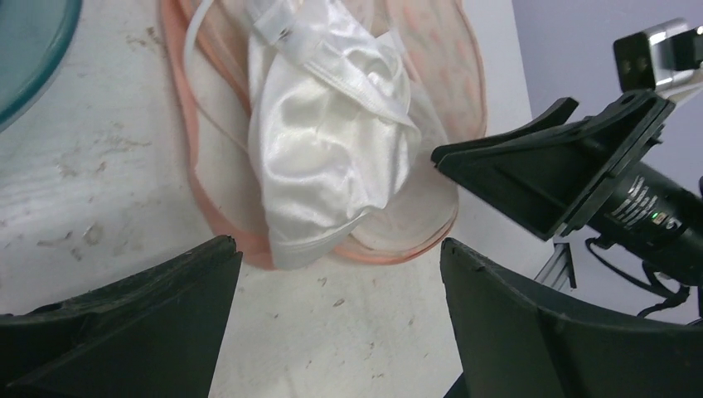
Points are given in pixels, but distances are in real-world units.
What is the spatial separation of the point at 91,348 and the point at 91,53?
16.6cm

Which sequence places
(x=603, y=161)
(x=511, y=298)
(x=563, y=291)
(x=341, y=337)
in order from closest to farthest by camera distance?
(x=511, y=298)
(x=603, y=161)
(x=341, y=337)
(x=563, y=291)

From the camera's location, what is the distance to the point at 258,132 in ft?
0.596

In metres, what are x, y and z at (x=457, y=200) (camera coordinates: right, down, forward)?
(0.099, -0.003, 0.330)

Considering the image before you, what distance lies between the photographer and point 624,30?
53.9 cm

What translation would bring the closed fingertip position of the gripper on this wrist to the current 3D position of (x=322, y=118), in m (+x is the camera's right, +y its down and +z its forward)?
(-0.011, -0.065, 0.055)

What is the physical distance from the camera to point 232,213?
8.59 inches

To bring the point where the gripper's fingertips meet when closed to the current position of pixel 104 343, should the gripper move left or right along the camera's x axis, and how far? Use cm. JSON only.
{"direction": "left", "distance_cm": 4.3}

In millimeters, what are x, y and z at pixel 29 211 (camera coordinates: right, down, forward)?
(-138, 3, 153)

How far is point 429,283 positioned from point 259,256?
198mm

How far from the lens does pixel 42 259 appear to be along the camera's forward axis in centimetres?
15.5

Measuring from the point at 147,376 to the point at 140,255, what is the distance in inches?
4.54

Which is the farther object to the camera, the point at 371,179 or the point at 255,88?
the point at 371,179

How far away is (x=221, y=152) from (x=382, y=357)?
21.2cm

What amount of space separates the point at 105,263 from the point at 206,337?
0.091m

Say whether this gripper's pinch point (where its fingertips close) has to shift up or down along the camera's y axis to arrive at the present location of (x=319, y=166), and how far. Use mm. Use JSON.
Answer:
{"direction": "up", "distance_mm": 38}

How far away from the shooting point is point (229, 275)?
0.137m

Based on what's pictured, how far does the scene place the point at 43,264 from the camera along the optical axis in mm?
155

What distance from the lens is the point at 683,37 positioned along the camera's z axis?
0.716ft

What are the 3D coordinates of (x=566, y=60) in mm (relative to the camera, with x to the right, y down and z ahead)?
(364, -241, 596)

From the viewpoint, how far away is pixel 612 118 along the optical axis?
0.199m

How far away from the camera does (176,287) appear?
3.80 inches

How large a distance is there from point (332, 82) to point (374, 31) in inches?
5.27

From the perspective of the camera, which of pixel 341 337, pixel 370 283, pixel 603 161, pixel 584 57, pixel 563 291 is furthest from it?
pixel 563 291

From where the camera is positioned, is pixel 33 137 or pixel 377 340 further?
pixel 377 340

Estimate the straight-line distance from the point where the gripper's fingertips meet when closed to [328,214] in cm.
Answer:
5.4

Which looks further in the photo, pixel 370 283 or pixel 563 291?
pixel 563 291
